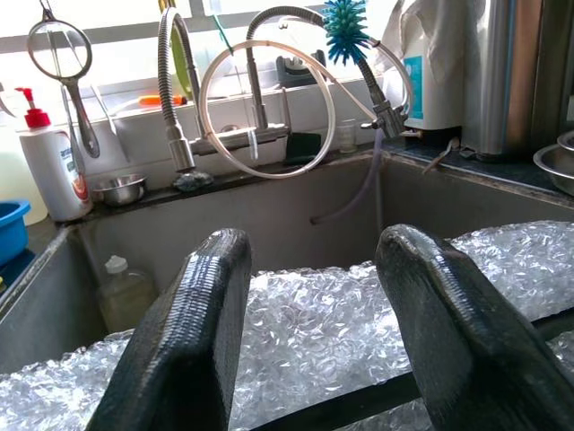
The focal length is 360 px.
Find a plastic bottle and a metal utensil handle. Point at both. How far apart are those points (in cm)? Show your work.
Plastic bottle: at (128, 294), depth ≈ 54.5 cm
Metal utensil handle: at (91, 144), depth ≈ 56.2 cm
Gap across the image ≈ 24.5 cm
Depth gap = 56.2 - 54.5 = 1.7 cm
Straight-line distance = √(gap across the image² + depth gap²) = √(24.5² + 1.7²) = 24.6 cm
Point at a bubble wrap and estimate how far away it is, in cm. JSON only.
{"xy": [55, 394], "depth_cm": 16.3}
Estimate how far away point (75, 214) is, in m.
0.537
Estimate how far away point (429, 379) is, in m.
0.075
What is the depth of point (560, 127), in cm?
47.5
